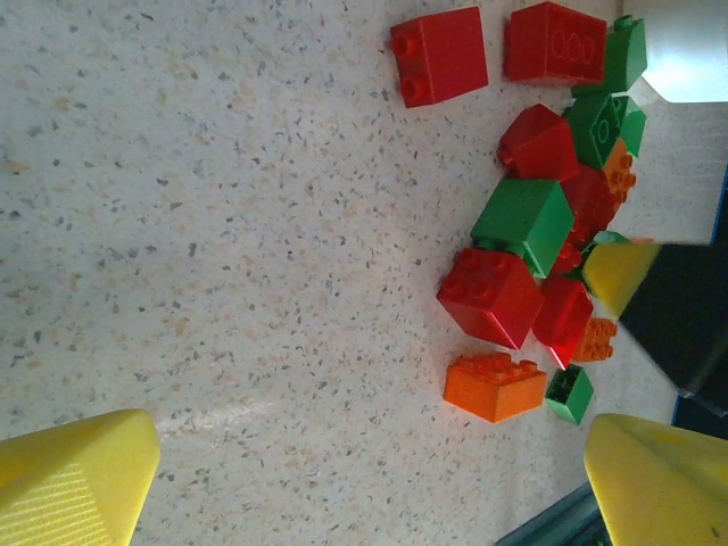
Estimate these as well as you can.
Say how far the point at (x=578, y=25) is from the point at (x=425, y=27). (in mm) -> Best guess: 106mm.
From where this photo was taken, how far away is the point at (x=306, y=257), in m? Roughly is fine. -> Depth: 0.16m.
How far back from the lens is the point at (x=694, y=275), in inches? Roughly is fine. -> I'd say 6in.
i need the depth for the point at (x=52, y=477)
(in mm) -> That's 65mm.
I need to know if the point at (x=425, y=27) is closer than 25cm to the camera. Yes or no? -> Yes.
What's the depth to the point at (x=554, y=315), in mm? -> I'd say 264mm.
